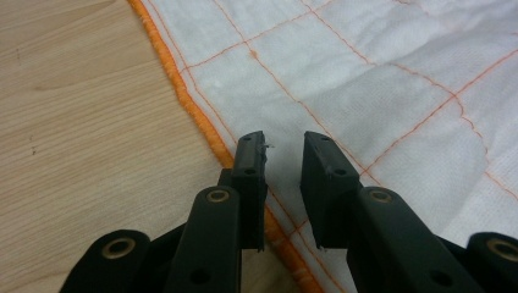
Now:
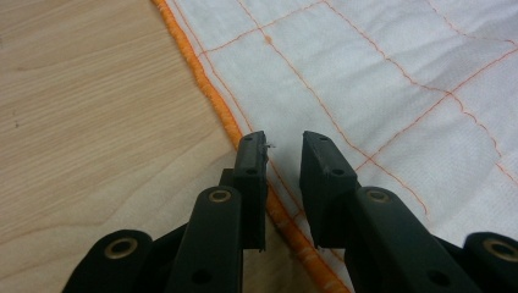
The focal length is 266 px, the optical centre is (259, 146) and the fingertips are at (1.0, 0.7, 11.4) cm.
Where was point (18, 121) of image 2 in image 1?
[36, 147]
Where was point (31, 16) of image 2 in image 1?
[50, 29]
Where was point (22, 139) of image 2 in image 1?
[39, 169]
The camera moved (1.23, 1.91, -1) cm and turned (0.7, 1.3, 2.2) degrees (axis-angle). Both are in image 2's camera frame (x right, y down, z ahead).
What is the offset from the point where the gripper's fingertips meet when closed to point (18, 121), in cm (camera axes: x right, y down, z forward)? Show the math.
Same point in image 1: (36, 147)
Lens distortion: small
Corrected for the turn = (36, 147) rotated by (-0.7, -1.3, -2.2) degrees = (26, 159)
Parallax in y = 159 − 121 = 38 px
Pixels from centre = 159 − 146 = 13 px
Depth = (focal length × move down − pixels from centre × move ahead) / parallax = (266 × 1.91 − 13 × (-1)) / 38 = (508.06 − (-13)) / 38 = 521.06 / 38 = 13.7 cm
Right of the camera = (x − centre x) × depth / focal length = (18 − 259) × 13.7 / 266 = -12.4 cm
Down from the camera = (y − centre y) × depth / focal length = (121 − 146) × 13.7 / 266 = -1.3 cm
Offset = (right, down, depth) − fingertips = (-12.4, -1.3, 13.7) − (1.0, 0.7, 11.4) = (-13.4, -2.0, 2.3) cm
Between the fingers? no
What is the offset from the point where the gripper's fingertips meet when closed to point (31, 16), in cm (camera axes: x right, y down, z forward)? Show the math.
Same point in image 1: (50, 29)
Lens distortion: small
Corrected for the turn = (50, 29) rotated by (-0.7, -1.3, -2.2) degrees = (37, 39)
Parallax in y = 39 − 16 = 23 px
Pixels from centre = 39 − 146 = -107 px
Depth = (focal length × move down − pixels from centre × move ahead) / parallax = (266 × 1.91 − (-107) × (-1)) / 23 = (508.06 − 107) / 23 = 401.06 / 23 = 17.4 cm
Right of the camera = (x − centre x) × depth / focal length = (31 − 259) × 17.4 / 266 = -14.9 cm
Down from the camera = (y − centre y) × depth / focal length = (16 − 146) × 17.4 / 266 = -8.5 cm
Offset = (right, down, depth) − fingertips = (-14.9, -8.5, 17.4) − (1.0, 0.7, 11.4) = (-15.9, -9.2, 6.0) cm
Between the fingers? no
